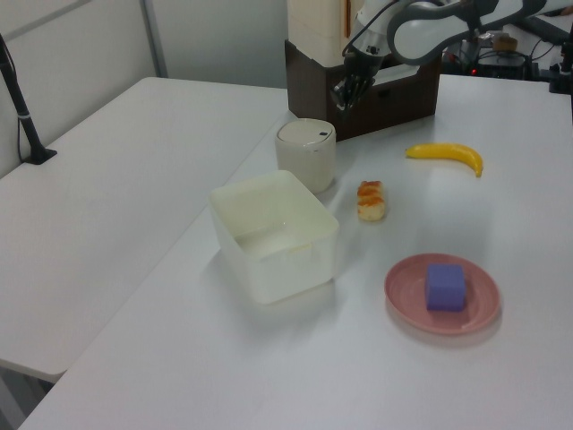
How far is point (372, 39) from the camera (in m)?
1.051
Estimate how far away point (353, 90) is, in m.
1.157
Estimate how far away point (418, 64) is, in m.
0.971
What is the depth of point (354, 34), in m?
1.071
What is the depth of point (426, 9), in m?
0.924
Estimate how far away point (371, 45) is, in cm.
105.9
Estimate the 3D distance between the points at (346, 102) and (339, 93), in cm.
5.7
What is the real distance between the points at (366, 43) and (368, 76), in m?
0.078
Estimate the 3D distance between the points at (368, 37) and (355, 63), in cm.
6.6
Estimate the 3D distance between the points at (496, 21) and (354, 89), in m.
0.339
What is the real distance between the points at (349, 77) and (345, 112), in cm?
10.2
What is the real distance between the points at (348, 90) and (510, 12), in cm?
37.1
